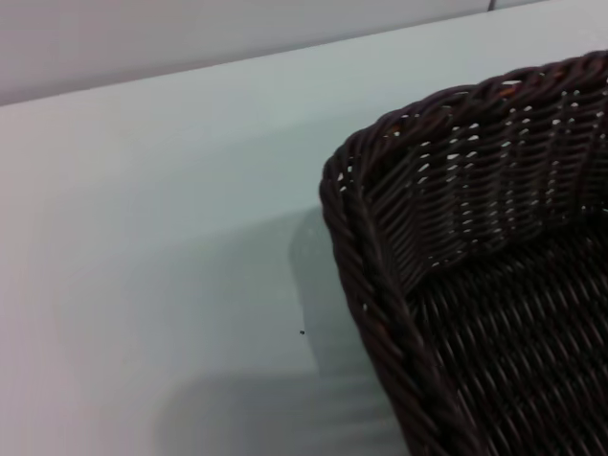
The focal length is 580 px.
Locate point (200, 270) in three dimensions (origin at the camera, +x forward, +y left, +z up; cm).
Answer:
(42.1, 7.5, -3.1)

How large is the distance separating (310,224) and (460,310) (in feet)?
0.411

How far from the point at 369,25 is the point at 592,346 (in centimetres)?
35.8

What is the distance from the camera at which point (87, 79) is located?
21.09 inches

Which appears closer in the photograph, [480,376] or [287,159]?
[480,376]

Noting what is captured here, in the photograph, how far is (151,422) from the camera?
35.8cm

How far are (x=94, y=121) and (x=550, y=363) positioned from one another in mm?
407

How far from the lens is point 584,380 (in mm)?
369

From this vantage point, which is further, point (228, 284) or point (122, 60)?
point (122, 60)

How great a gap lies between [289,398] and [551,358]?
0.168m

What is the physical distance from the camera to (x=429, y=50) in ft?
1.825

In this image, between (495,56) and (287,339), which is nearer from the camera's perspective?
(287,339)

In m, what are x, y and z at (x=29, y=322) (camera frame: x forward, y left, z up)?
(0.397, 0.186, -0.064)

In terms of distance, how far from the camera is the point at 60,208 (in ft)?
1.489

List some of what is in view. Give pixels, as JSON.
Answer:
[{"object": "brown basket", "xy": [458, 247]}]

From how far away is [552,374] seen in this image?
0.372 meters

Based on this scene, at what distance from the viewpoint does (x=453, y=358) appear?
0.376m

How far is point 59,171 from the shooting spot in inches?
18.76
